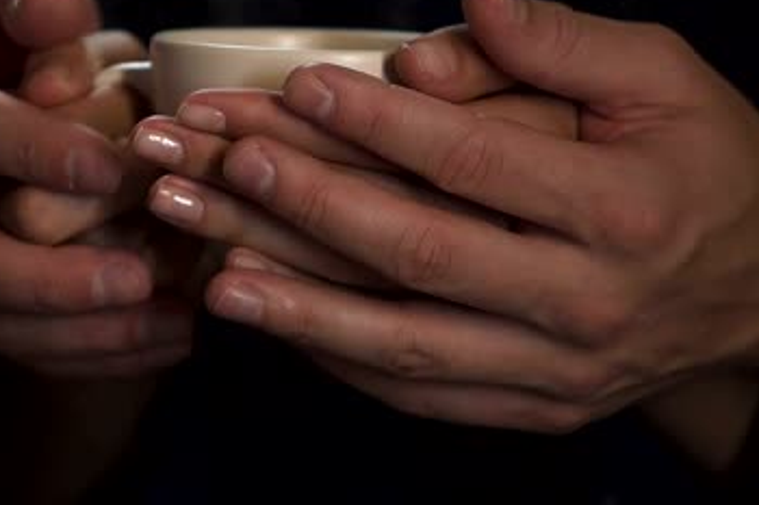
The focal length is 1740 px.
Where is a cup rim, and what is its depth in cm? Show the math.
Position in the image: (276, 31)
Endpoints: (152, 37), (415, 37)
Size in the image = 415 - 152 = 263 px
Physical size ≈ 8.0 cm
Distance from the camera = focal length · physical size / size in the image = 1740 · 8.0 / 263 = 52.9 cm
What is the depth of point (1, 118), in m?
0.52
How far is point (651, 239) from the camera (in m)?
0.47
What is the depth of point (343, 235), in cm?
46.6
